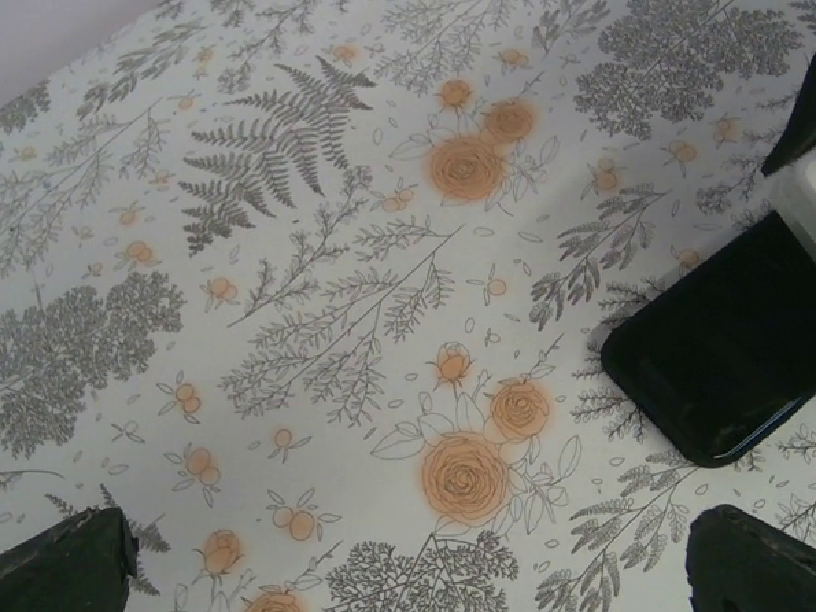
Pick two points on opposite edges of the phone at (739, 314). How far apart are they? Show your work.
True size ~ 7.6 cm
Opposite edges: (698, 266), (809, 398)
Size in pixels = sqrt((809 - 698)**2 + (398 - 266)**2) = 172 px
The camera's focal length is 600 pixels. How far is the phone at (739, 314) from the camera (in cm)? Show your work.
Depth = focal length * true size / size in pixels = 600 * 7.6 / 172 = 26.5 cm
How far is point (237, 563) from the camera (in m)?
0.27
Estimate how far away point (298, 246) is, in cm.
33.0
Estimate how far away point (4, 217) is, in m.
0.36
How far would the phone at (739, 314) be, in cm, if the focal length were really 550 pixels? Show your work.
Depth = focal length * true size / size in pixels = 550 * 7.6 / 172 = 24.3 cm
